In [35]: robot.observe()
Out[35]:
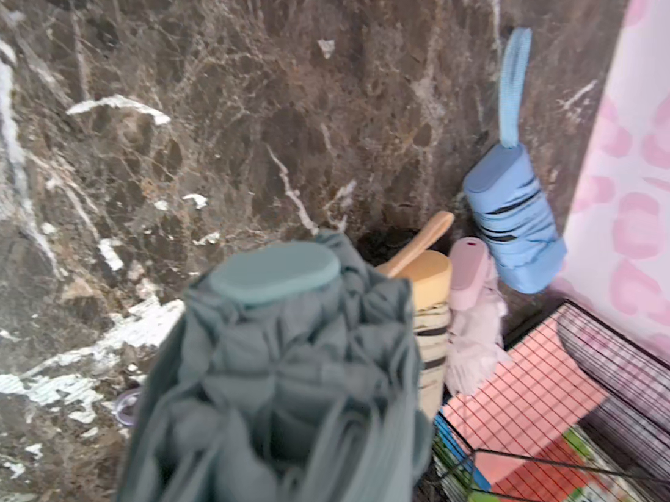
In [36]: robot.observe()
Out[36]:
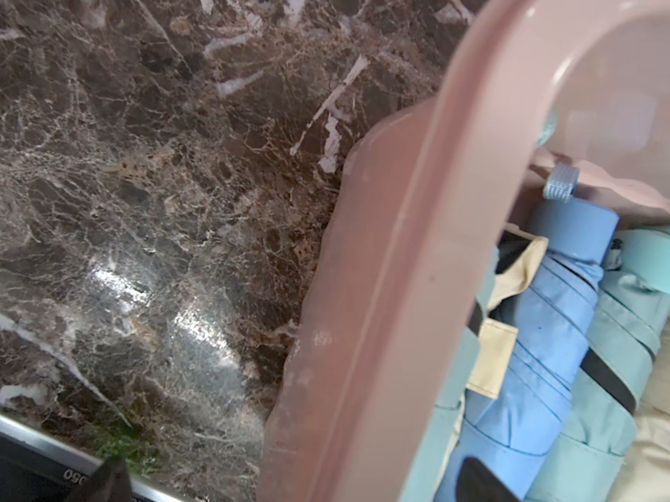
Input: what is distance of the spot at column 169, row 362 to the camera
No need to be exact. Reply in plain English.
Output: Roughly 21 centimetres.
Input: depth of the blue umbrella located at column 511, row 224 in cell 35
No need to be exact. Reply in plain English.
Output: Depth: 35 centimetres.
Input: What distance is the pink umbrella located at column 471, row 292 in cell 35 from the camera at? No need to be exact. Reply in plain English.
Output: Maybe 32 centimetres.
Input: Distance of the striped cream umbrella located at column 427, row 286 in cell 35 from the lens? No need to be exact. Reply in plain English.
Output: It's roughly 26 centimetres from the lens.
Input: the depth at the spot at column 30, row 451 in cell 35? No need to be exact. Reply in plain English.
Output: The depth is 22 centimetres.
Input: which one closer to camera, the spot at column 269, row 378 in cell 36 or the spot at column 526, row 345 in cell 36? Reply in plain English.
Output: Pretty sure it's the spot at column 526, row 345 in cell 36.
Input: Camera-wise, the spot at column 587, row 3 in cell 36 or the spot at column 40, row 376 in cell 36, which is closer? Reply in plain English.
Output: The spot at column 587, row 3 in cell 36 is in front.
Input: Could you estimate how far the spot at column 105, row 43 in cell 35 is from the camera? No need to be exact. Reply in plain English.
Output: The spot at column 105, row 43 in cell 35 sits about 16 centimetres away.
